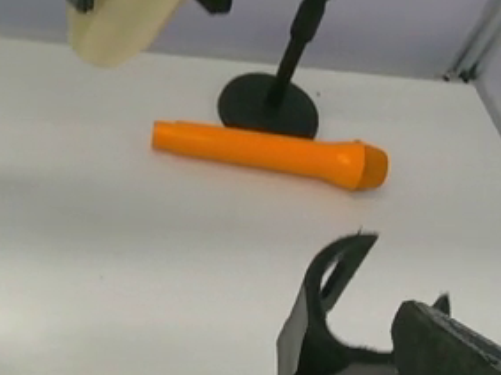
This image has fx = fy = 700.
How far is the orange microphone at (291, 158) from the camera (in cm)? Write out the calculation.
Real span ≈ 23.0 cm
Opposite edges: (153, 143), (387, 169)
Span in pixels = sqrt((387 - 153)^2 + (169 - 143)^2) = 235 px
Distance from the camera = focal length * real span / span in pixels = 700 * 23.0 / 235 = 68.5 cm
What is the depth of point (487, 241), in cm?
70.9
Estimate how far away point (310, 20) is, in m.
0.64
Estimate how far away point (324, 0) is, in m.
0.63
